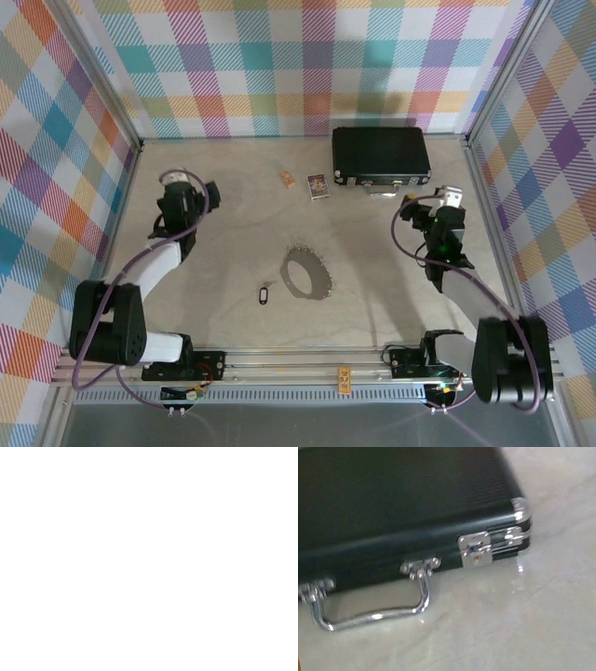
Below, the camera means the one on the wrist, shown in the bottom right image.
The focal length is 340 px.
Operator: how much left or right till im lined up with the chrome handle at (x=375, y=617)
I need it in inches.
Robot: Left 3.0 in
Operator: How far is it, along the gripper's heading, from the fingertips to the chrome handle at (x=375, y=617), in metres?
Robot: Approximately 0.163 m
